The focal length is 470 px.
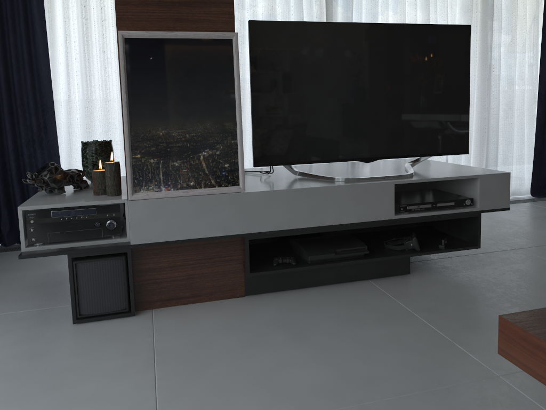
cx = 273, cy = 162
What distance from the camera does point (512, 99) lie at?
421cm

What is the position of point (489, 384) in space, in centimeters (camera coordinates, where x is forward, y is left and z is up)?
(146, -67, -68)

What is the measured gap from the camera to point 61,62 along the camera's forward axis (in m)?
3.31

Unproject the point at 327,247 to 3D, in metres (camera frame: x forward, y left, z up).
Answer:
(2.30, -0.27, -0.41)

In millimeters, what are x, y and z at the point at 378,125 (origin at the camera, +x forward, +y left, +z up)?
(2463, -551, 197)

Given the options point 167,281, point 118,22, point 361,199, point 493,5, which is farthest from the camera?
point 493,5

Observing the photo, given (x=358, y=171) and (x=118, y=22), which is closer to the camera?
(x=118, y=22)

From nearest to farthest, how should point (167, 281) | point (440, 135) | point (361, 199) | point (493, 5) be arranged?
1. point (167, 281)
2. point (361, 199)
3. point (440, 135)
4. point (493, 5)

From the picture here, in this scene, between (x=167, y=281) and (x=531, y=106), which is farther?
(x=531, y=106)

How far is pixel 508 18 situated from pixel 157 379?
410 centimetres

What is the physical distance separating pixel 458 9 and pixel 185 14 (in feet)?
9.62

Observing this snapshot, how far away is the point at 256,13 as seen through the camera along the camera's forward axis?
11.8 ft

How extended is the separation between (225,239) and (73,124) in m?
1.80

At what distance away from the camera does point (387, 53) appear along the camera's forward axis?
95.9 inches

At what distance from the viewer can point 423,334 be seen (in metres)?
1.79

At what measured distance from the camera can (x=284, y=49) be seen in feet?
7.52

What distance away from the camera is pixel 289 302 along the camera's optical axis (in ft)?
6.98

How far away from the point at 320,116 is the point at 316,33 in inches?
16.1

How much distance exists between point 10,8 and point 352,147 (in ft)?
7.86

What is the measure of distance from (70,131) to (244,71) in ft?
4.35

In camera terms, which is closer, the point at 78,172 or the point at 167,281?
the point at 167,281

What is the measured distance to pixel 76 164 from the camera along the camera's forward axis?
11.1 feet

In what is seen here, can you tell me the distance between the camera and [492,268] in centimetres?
249
